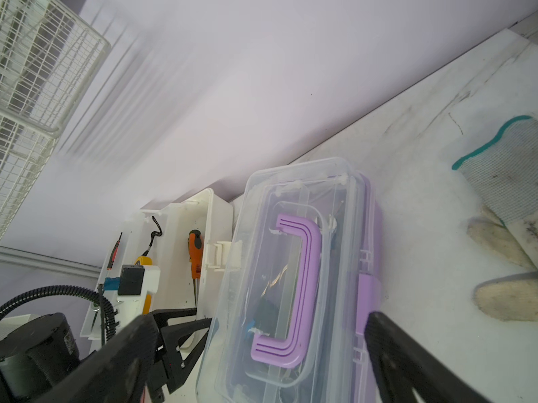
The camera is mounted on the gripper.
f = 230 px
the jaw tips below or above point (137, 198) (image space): below
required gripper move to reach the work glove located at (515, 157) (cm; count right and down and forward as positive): 23.0, -2.9, 13.6
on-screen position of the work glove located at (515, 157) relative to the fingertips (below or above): above
